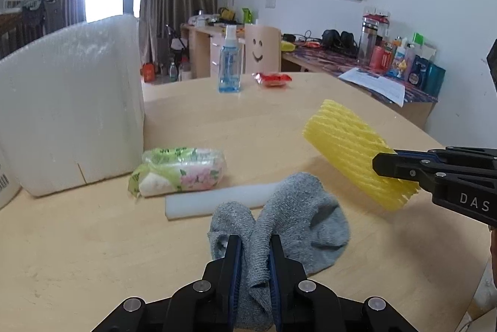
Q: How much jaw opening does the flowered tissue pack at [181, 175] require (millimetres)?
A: 39 millimetres
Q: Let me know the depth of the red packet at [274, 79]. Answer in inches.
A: 17 inches
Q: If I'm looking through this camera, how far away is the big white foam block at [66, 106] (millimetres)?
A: 142 millimetres
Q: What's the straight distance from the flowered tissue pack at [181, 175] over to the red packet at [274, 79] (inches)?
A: 13 inches
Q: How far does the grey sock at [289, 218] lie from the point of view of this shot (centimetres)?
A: 13 centimetres
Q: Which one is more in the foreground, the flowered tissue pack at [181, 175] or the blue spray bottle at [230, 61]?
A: the flowered tissue pack
